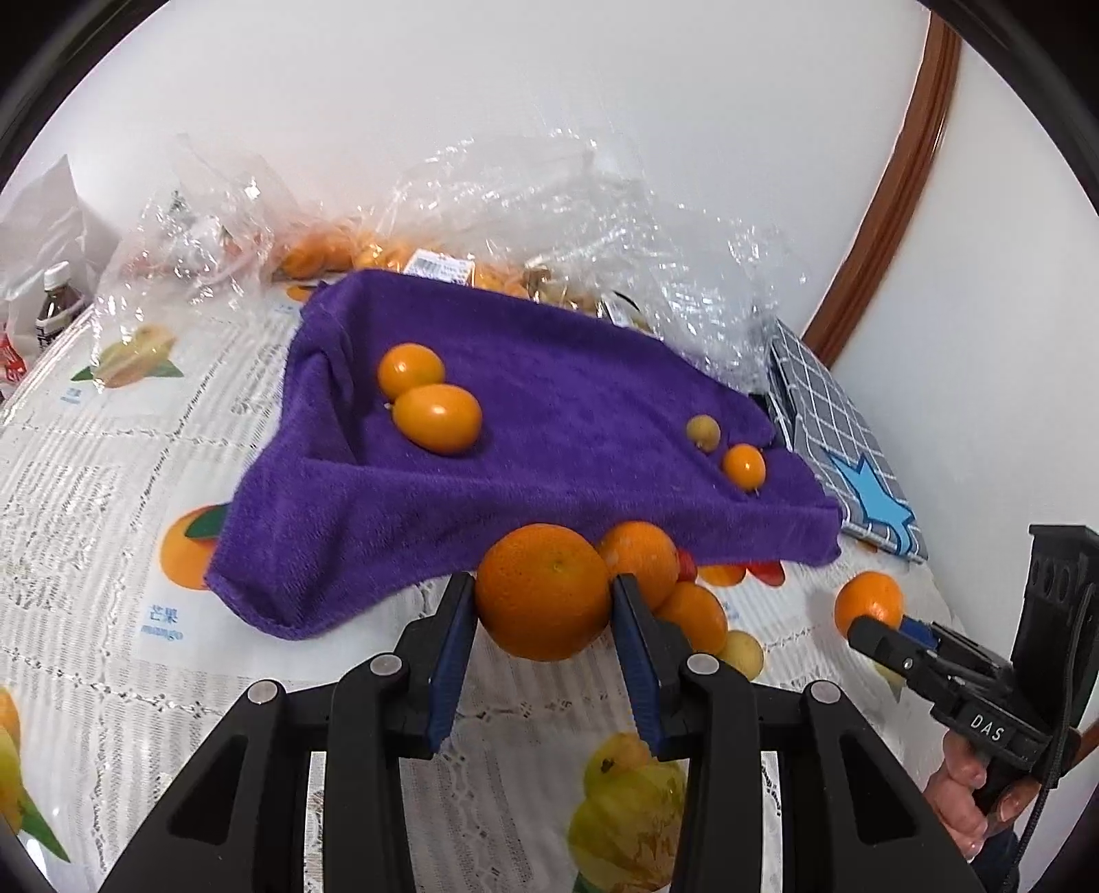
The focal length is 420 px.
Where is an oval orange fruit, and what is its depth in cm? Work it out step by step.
Location: (437, 417)
Endpoints: (437, 384), (437, 453)
Span in the image = 453 − 384 = 69 px
Physical span ≈ 3.2 cm
Distance = focal length × physical span / span in the image = 420 × 3.2 / 69 = 19.5 cm
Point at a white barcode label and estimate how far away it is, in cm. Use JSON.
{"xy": [429, 264], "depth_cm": 33.2}
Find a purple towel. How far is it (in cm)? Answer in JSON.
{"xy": [341, 516], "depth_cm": 12.4}
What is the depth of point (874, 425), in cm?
54.4
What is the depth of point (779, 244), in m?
0.293
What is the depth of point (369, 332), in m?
0.240
